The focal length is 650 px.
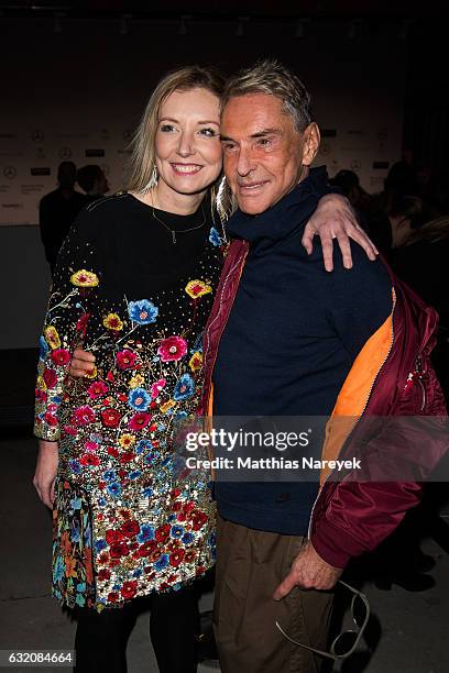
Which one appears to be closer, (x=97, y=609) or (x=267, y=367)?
(x=267, y=367)

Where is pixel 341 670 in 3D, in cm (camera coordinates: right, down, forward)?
(39, 110, 213)

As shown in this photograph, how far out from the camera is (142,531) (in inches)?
66.8

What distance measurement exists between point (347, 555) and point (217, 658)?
113 centimetres

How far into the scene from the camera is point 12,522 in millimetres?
3006

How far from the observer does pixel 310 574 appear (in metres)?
1.37

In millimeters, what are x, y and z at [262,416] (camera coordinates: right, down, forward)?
(86, 181, 1476)

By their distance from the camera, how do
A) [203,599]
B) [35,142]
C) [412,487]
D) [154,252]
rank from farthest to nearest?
[35,142] > [203,599] > [154,252] > [412,487]

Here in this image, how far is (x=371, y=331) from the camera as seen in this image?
1.29 meters

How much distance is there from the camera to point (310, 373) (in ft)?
4.66

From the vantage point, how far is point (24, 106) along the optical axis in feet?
21.8

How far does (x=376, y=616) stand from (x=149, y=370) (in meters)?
1.49

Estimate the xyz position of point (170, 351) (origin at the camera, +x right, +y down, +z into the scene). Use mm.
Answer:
(-136, 37, 1616)

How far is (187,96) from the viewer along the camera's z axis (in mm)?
1600

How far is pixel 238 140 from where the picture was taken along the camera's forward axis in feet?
4.78

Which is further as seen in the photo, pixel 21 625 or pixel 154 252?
pixel 21 625

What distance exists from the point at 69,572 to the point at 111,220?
93cm

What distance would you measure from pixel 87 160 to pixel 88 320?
564 centimetres

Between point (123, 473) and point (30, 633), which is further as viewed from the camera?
point (30, 633)

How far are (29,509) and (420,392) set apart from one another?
7.75 feet

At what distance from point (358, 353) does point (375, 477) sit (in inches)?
9.9

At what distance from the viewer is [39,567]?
2.68 metres

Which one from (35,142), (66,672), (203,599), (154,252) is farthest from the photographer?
(35,142)
